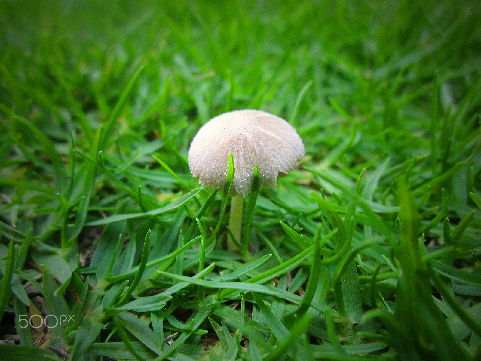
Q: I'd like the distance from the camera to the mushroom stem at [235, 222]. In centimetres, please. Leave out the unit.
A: 9.2
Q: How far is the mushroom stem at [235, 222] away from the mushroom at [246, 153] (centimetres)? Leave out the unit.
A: 2.6
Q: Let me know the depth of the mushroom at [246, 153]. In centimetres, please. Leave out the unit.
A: 7.5
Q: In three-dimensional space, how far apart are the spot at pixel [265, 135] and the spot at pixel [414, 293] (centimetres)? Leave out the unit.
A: 4.9
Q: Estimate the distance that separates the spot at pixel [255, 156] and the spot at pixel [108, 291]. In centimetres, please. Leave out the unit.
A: 5.4
